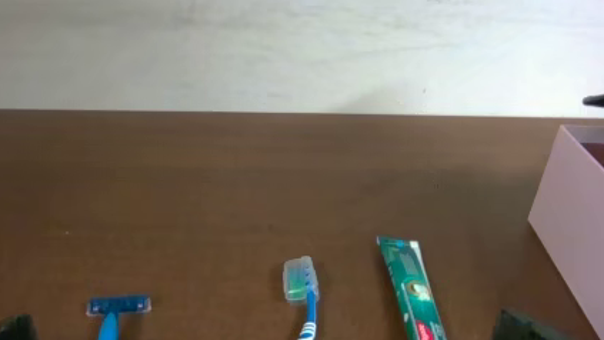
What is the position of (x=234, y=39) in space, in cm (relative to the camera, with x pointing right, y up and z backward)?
(-8.6, 16.6, -58.5)

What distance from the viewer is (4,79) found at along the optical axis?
2.014 ft

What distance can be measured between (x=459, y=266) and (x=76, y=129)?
0.479 m

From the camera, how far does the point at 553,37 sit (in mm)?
582

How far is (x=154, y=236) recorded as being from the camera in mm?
394

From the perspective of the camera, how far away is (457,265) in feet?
1.234

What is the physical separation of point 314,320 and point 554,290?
185 mm

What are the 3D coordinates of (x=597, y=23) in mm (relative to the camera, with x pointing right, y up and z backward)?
(350, 174, -573)

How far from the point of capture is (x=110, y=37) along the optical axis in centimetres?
58.5

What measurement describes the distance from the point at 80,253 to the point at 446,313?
28.8cm

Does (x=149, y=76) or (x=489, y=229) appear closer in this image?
(x=489, y=229)

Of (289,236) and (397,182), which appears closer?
(289,236)

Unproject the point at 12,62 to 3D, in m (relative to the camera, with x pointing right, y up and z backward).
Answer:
(-0.395, 0.147, -0.601)

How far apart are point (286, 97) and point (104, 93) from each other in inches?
9.88

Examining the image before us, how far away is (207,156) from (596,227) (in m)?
0.366

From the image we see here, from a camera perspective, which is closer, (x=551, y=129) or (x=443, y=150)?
(x=443, y=150)

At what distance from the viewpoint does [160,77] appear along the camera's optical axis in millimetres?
611

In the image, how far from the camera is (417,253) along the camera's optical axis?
0.369m

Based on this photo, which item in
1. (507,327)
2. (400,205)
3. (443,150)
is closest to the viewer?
(507,327)

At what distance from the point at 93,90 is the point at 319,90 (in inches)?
12.20

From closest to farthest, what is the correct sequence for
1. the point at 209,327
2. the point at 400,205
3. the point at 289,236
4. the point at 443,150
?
the point at 209,327
the point at 289,236
the point at 400,205
the point at 443,150

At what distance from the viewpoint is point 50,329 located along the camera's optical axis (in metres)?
0.303

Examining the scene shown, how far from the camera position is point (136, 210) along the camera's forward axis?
16.82 inches
